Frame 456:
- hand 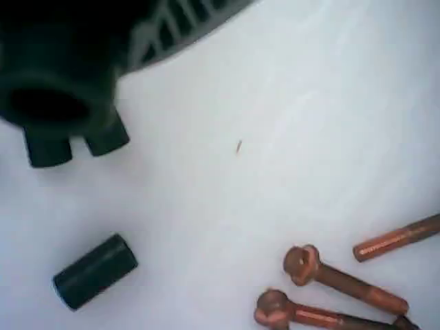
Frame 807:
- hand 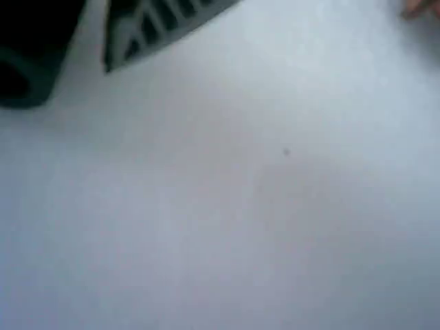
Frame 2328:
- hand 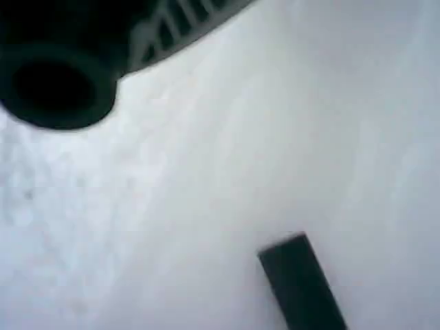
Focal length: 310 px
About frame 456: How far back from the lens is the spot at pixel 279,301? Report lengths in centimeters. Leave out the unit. 26.8
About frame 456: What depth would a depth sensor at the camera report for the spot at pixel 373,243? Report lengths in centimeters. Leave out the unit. 27.3
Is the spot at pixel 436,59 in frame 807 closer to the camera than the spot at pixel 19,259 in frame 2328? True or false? True.
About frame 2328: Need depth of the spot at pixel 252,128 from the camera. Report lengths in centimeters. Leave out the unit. 25.2
